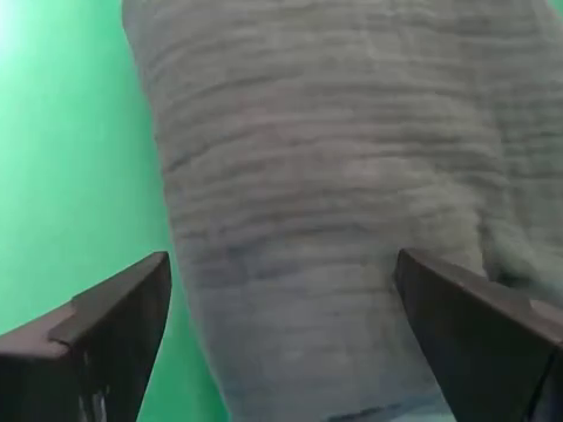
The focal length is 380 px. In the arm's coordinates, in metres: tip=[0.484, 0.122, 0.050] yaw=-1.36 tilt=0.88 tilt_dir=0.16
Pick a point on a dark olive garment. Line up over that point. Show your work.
Dark olive garment: pixel (341, 211)
Where the gripper would land: (282, 273)
Error right in the image ~ 0.017 m
Error up in the image ~ 0.016 m
Image right, in the arm's axes = (cos(yaw), sin(yaw)) = (cos(-1.36), sin(-1.36)) = (0.209, -0.978)
Image up, in the arm's axes = (-sin(yaw), cos(yaw)) = (0.978, 0.209)
Move = error right * image right + error up * image up = 0.017 * (0.209, -0.978) + 0.016 * (0.978, 0.209) = (0.019, -0.013) m
New position = tip + move = (0.484, 0.122) + (0.019, -0.013) = (0.503, 0.109) m
Distance to move = sqrt(0.019**2 + (-0.013)**2) = 0.023 m
Lined up already (within 0.02 m)? 0.023 >= 0.02, so no
